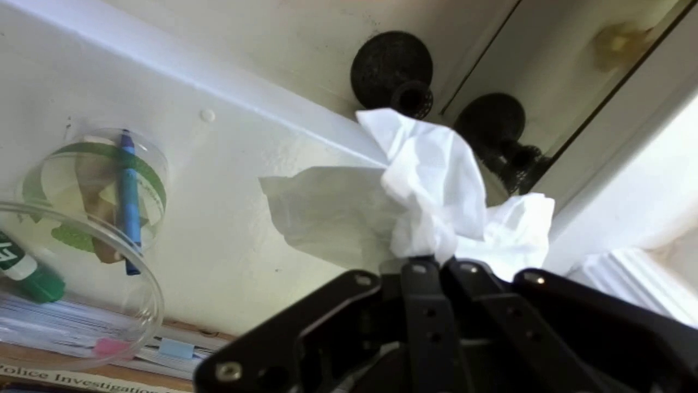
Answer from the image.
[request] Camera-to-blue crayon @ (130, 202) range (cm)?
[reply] 21.7 centimetres
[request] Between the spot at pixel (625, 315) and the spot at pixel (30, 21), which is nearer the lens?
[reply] the spot at pixel (625, 315)
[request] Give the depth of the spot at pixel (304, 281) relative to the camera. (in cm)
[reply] 31.8 centimetres
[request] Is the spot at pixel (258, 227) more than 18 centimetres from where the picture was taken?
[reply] yes
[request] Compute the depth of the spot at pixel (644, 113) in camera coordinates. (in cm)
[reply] 20.9 centimetres
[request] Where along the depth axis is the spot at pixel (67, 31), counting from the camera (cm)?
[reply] 20.1 centimetres
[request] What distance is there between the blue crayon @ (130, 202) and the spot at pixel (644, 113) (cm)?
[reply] 27.7 centimetres
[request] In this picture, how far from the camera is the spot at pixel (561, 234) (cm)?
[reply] 22.6 centimetres
